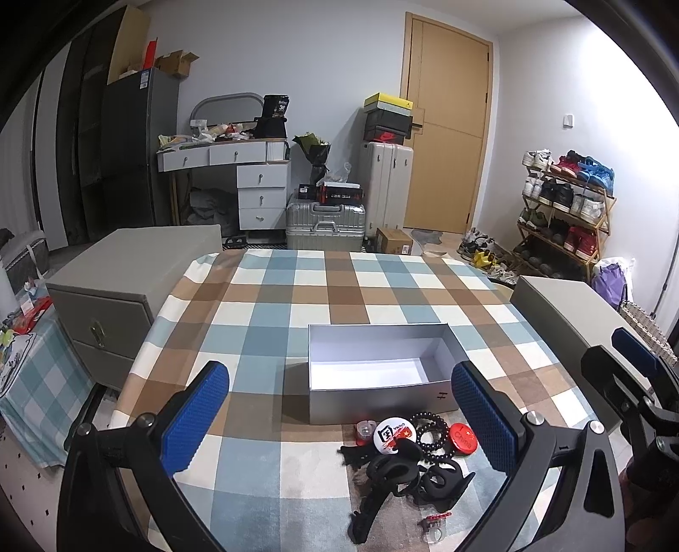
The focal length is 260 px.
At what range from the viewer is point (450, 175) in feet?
6.80

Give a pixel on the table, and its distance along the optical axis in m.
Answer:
[297, 297], 0.457 m

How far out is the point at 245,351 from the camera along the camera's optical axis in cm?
33.3

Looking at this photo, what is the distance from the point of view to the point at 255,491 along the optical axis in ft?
0.58

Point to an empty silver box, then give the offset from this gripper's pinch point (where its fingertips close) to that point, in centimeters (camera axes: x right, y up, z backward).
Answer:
(378, 401), offset (3.8, -7.4, -10.7)

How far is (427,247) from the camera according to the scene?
1.94m

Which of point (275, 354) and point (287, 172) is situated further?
point (287, 172)

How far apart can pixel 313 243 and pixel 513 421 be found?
4.996 feet

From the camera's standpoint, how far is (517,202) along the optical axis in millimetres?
1712

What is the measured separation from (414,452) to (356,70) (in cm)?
230.5

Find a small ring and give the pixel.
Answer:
(434, 525)

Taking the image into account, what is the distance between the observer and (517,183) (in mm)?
1663

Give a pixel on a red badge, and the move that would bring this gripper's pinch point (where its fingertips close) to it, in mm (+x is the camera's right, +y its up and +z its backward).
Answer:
[464, 438], offset (134, -125, -96)

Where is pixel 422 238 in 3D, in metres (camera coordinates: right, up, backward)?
(0.705, 0.445, -2.133)

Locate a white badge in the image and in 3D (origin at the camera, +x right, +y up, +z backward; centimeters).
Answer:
(393, 434), at (5.2, -14.0, -22.4)

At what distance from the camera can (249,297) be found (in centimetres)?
44.5

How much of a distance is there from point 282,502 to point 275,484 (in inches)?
0.80

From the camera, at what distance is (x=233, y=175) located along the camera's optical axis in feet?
6.04

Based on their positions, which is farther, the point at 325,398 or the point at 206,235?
the point at 206,235

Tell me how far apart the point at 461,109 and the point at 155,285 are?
251.2 cm

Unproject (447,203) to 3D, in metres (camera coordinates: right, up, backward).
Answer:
(1.014, 0.820, -2.217)

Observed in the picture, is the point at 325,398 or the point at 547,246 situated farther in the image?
the point at 547,246

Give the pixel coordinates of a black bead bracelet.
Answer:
[433, 433]
